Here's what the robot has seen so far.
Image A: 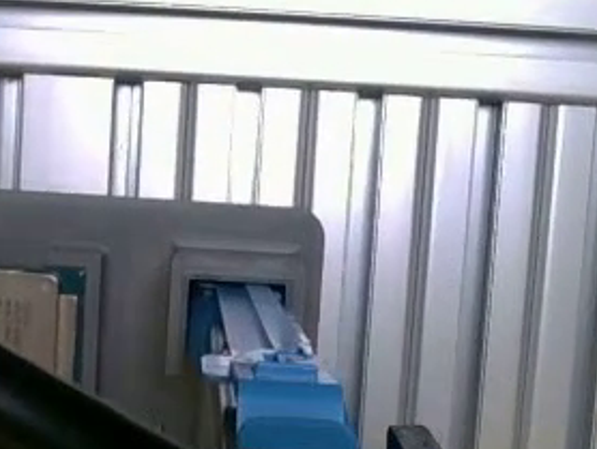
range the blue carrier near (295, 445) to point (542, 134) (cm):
20
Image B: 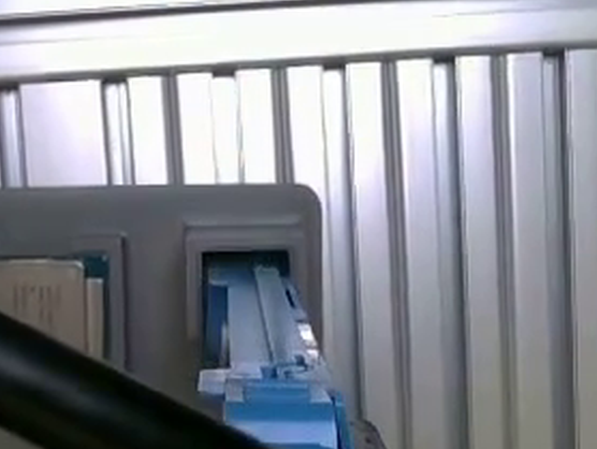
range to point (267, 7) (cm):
31
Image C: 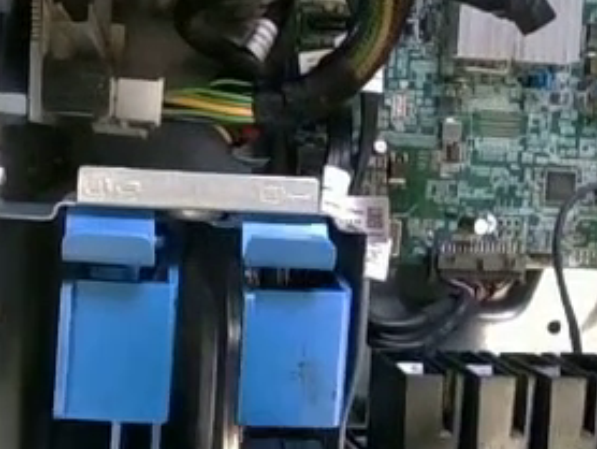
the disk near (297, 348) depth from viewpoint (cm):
16
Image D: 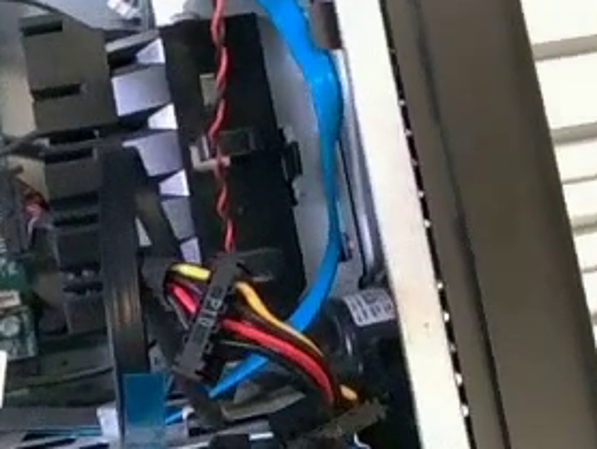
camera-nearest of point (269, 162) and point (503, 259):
point (503, 259)
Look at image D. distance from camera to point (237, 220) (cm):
25
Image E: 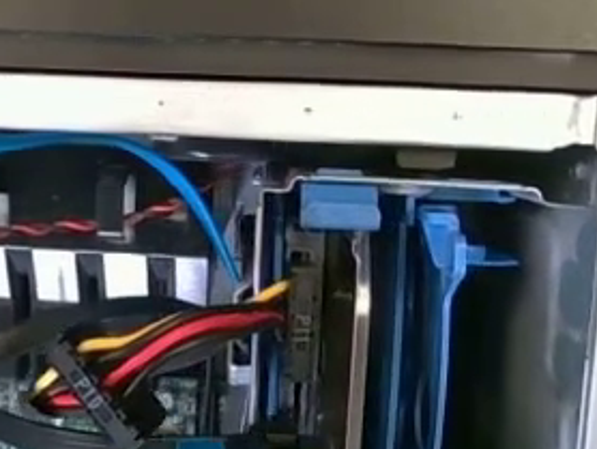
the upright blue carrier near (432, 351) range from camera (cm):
21
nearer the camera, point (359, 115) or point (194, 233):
point (359, 115)
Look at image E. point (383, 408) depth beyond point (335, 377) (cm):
4
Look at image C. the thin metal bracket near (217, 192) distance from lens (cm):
15
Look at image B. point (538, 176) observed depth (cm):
32
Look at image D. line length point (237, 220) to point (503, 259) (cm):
9
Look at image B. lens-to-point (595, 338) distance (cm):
33
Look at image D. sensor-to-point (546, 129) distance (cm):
21
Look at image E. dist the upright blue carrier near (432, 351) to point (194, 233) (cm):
7
